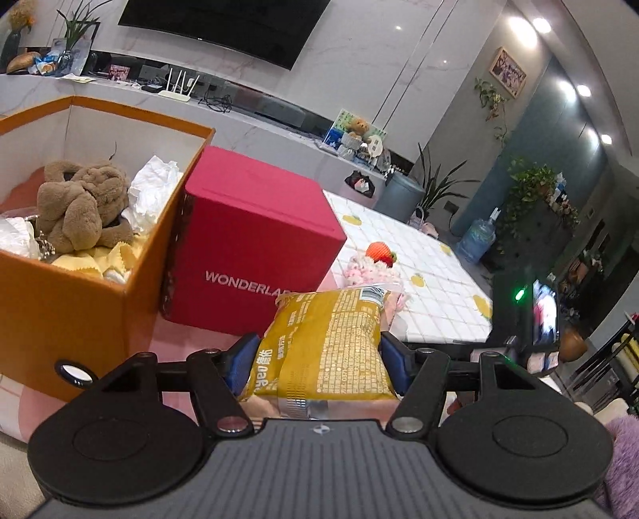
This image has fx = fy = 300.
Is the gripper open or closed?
Partly open, around a yellow packet.

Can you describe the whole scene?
A gripper is holding a yellow snack-like packet over a table with a white and pink covering. On the table are an open orange box with a plush toy inside and a closed red box. Behind them are a wall-mounted screen, a marble-look wall, plants and a blue water bottle.

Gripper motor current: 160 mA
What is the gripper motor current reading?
160 mA

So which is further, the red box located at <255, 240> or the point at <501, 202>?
the point at <501, 202>

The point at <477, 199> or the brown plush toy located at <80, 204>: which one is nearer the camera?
the brown plush toy located at <80, 204>

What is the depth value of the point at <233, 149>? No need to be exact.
approximately 5 feet

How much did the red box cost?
I can't tell the red box's price from the photo.

